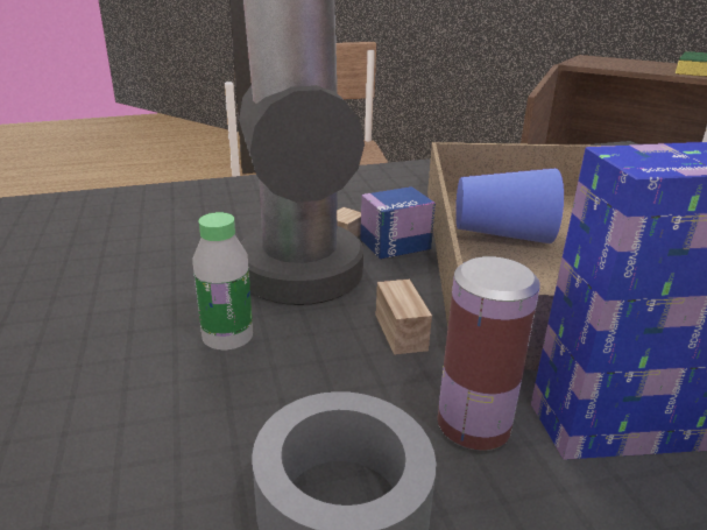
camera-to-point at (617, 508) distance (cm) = 39.7
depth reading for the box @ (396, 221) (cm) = 66.9
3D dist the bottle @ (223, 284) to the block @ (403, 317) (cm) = 15.8
